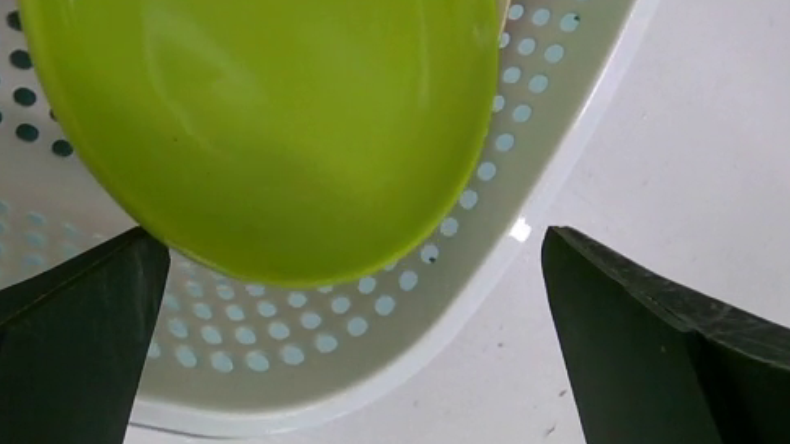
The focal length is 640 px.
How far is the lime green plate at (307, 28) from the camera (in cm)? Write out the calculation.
Real size ≈ 13.9 cm
Edge pixels: (26, 28), (496, 28)
Size in the image = 496 - 26 = 470 px
Depth = focal length × real size / size in the image = 640 × 13.9 / 470 = 18.9 cm
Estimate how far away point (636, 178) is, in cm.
35.3
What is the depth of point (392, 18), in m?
0.20
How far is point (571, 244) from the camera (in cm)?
13.1
